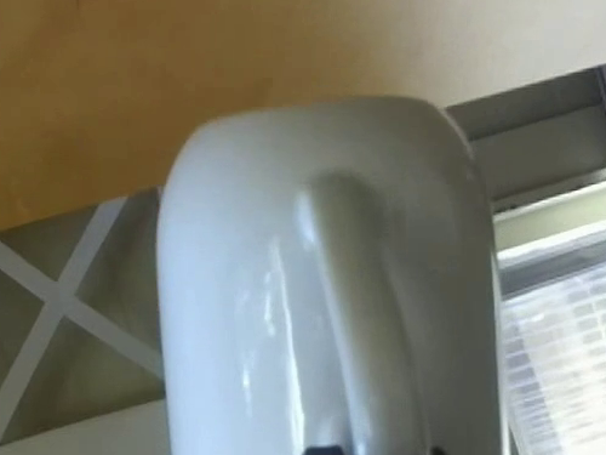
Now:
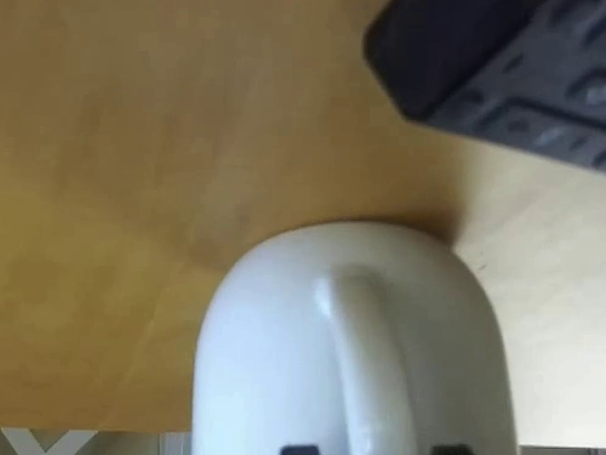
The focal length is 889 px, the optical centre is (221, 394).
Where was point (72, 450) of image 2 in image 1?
[81, 272]
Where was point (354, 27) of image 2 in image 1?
out of view
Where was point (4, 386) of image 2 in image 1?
out of view
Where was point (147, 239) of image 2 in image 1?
out of view
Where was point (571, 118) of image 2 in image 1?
out of view
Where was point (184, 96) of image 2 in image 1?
out of view
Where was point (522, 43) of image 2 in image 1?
out of view
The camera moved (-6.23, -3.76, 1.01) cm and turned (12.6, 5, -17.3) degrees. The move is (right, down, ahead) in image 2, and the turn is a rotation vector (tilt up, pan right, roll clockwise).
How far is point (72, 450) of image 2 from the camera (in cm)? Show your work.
In image 1: (81, 272)
Lens distortion: small
Corrected for the turn = (81, 272) rotated by (-12.6, -5, 17.3) degrees = (17, 417)
Shift in x = 17 - 72 = -55 px
Pixels from centre = 17 - 221 = -204 px
Depth = (focal length · move right - pixels from centre · move ahead) / shift = (889 · (-6.23) - (-204) · 1.01) / (-55) = (-5538.47 - (-206.04)) / (-55) = -5332.43 / (-55) = 97.0 cm
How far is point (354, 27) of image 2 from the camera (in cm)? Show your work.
In image 1: out of view, so can't triangulate
Depth by eye ≈ 14.3 cm
